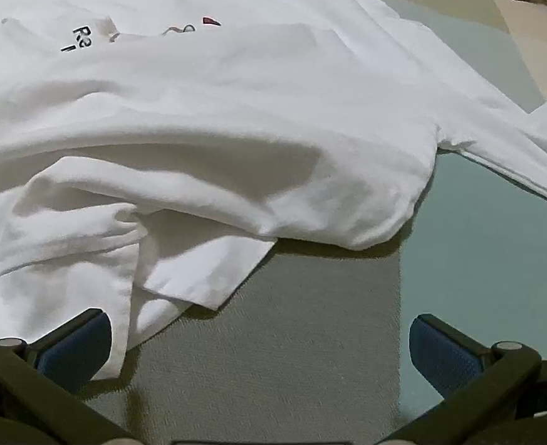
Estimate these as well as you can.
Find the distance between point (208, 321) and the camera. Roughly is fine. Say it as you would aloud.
One hundred ninety-six millimetres
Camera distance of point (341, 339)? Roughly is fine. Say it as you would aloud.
Two hundred two millimetres
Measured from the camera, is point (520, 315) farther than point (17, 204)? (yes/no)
Yes
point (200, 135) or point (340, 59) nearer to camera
Point (200, 135)
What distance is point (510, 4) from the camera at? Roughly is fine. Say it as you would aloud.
Five hundred twenty-five millimetres
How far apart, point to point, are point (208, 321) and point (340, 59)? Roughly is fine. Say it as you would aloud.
Two hundred sixteen millimetres
